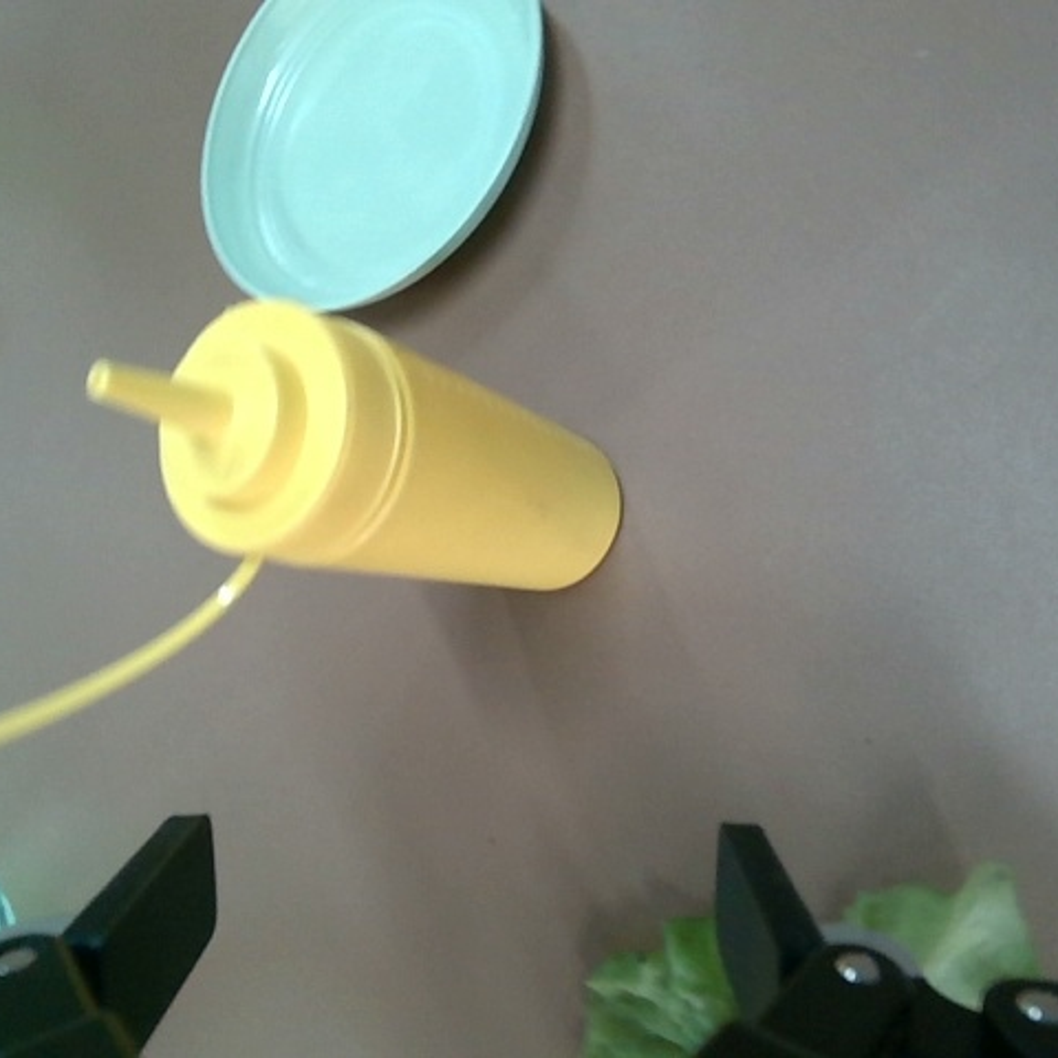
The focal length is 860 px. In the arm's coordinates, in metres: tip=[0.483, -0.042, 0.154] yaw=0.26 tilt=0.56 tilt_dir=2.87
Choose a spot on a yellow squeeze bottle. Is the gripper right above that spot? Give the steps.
Yellow squeeze bottle: at (318, 446)
Going straight down, the gripper lands at: (709, 759)
Offset right in the picture ≈ -0.037 m
Offset up in the picture ≈ 0.083 m
Picture right, in the arm's axes = (cos(yaw), sin(yaw)) = (cos(0.26), sin(0.26)) = (0.966, 0.257)
Picture up, in the arm's axes = (-sin(yaw), cos(yaw)) = (-0.257, 0.966)
Move = offset right * picture right + offset up * picture up = -0.037 * (0.966, 0.257) + 0.083 * (-0.257, 0.966) = (-0.057, 0.071) m
New position = tip + move = (0.483, -0.042) + (-0.057, 0.071) = (0.426, 0.029) m
Length of the move = sqrt((-0.057)^2 + 0.071^2) = 0.091 m
Lined up (within 0.02 m)? 0.091 >= 0.02, so no
